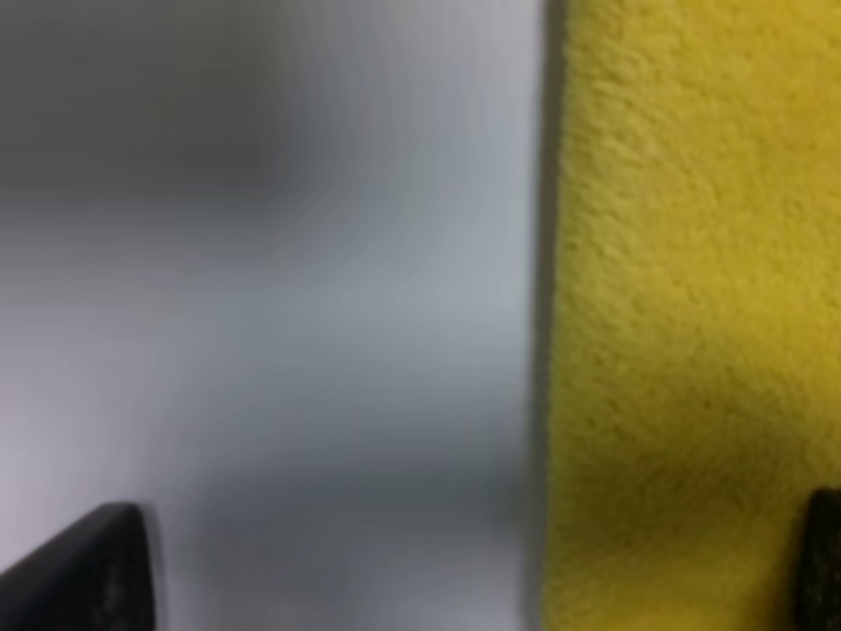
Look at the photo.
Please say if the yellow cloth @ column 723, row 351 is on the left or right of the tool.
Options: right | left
right
